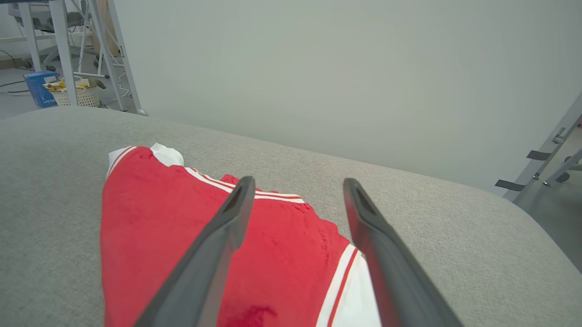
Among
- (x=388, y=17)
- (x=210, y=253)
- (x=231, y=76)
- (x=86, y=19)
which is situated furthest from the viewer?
(x=86, y=19)

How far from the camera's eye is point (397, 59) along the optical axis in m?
0.487

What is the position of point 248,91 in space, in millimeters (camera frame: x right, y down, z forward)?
(-119, -205, 638)

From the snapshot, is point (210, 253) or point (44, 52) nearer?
point (210, 253)

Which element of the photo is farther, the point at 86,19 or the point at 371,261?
the point at 86,19

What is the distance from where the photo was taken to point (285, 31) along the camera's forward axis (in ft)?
1.725

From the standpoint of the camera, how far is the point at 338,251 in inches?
8.79

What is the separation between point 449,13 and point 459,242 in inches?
17.02

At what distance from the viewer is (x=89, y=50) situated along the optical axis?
2125 millimetres

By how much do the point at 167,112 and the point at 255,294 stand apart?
78.5 centimetres

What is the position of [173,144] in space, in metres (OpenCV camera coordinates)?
(-0.204, -0.032, 0.387)

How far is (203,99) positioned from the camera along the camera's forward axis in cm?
70.1

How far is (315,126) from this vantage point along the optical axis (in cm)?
62.9

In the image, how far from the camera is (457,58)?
0.452 metres

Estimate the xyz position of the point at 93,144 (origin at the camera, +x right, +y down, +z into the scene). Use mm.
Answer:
(-330, -31, 363)

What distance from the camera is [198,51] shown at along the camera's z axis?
0.621 metres

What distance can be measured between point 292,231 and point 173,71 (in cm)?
68.7

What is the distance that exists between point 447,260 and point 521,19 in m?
0.481

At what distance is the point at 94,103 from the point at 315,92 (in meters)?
1.499

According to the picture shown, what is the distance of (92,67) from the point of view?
2.156 m

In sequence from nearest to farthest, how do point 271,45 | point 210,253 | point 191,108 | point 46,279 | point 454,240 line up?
point 210,253, point 46,279, point 454,240, point 271,45, point 191,108

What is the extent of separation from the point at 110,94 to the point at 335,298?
2.056 m
